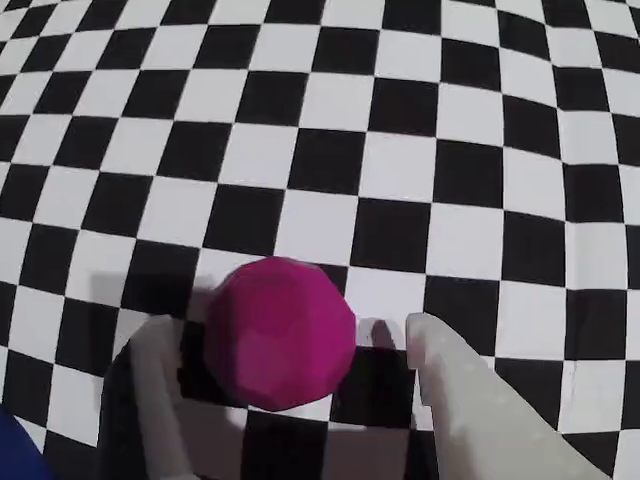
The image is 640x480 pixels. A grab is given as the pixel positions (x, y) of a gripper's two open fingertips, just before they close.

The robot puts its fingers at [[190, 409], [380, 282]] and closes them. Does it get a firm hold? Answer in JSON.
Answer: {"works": true}

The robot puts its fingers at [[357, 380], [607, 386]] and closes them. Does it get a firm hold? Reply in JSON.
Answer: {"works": false, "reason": "finger_hits_object"}

